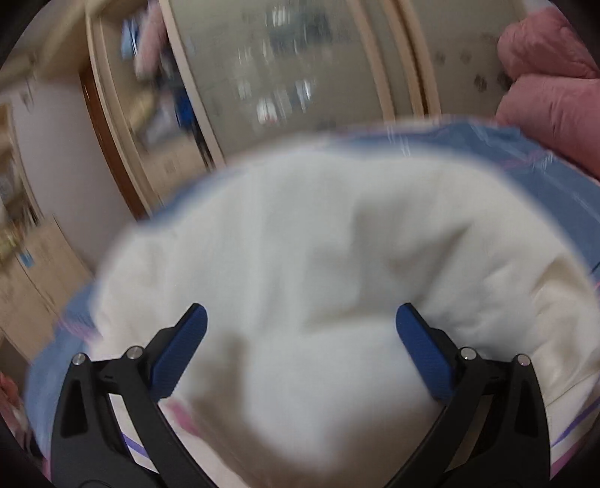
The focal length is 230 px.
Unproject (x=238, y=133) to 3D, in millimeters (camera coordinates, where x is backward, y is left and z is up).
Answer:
(-946, 278, 479)

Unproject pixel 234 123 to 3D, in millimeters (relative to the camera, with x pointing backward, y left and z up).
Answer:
(-916, 294, 519)

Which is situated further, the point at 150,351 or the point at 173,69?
the point at 173,69

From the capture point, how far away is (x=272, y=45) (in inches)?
27.42

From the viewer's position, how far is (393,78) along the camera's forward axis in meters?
0.743

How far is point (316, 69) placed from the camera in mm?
752

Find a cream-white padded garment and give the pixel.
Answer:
(319,244)

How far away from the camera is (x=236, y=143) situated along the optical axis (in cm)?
97.6

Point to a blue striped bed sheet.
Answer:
(525,158)

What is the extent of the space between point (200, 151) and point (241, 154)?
25.8cm

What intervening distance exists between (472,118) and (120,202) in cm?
287.5

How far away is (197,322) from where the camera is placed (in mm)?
98

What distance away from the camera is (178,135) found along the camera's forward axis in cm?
102.7

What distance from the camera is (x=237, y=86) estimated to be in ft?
2.674

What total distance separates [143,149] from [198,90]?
58.4 cm

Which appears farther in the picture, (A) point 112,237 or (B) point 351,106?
(A) point 112,237

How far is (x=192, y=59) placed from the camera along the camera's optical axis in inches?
28.58

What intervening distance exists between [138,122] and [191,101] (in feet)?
1.381

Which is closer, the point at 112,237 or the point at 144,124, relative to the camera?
the point at 144,124
